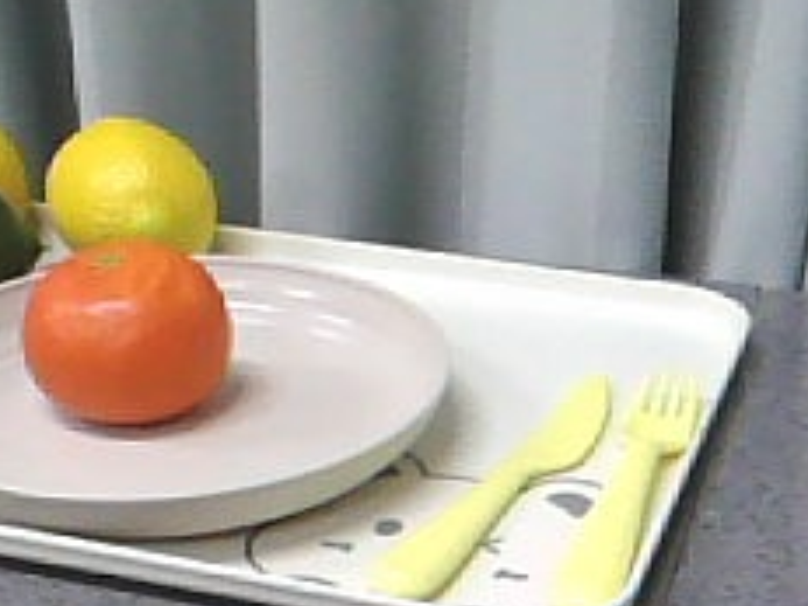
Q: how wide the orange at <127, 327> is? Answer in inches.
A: About 2.7 inches.
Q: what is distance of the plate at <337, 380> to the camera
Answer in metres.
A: About 0.652 metres.
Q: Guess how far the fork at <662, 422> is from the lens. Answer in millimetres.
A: About 610 millimetres.
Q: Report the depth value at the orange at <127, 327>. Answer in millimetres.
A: About 576 millimetres.
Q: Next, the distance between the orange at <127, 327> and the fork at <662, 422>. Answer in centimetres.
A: About 18.8 centimetres.
